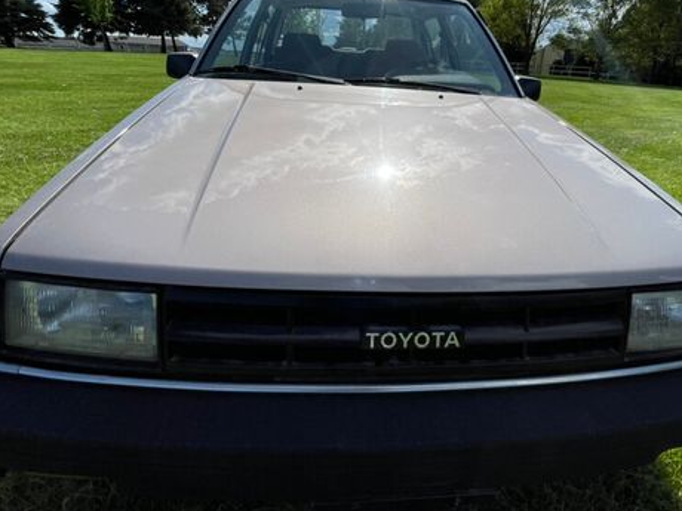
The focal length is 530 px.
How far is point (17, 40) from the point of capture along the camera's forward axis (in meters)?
40.2

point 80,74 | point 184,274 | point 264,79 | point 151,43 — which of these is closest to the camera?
point 184,274

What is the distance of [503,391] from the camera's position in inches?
45.5

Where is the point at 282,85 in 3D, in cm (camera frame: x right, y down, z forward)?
(-24, -69, 215)

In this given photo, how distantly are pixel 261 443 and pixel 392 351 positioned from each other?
0.31 meters

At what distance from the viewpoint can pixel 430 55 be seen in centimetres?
251

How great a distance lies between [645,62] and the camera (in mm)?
35562

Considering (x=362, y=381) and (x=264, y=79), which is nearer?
(x=362, y=381)

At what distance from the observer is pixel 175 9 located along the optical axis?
150 ft

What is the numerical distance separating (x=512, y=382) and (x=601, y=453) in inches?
9.3

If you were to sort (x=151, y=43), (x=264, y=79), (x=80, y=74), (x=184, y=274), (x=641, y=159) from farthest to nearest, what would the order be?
(x=151, y=43) → (x=80, y=74) → (x=641, y=159) → (x=264, y=79) → (x=184, y=274)

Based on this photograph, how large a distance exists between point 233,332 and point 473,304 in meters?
0.50

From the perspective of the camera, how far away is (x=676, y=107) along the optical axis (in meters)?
14.5

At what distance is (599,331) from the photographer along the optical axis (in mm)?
1172

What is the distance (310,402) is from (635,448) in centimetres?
71

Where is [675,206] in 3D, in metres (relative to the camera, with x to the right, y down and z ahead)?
(0.93, -0.14, 1.41)

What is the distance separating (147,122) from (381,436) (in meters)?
1.29

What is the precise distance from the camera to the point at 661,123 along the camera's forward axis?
10.2 metres

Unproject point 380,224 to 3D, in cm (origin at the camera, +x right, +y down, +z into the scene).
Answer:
(9, -7, 120)

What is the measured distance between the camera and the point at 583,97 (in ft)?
53.9

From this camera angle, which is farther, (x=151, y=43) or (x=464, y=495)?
(x=151, y=43)

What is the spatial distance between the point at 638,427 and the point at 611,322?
0.23m

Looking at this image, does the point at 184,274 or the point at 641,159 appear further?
the point at 641,159
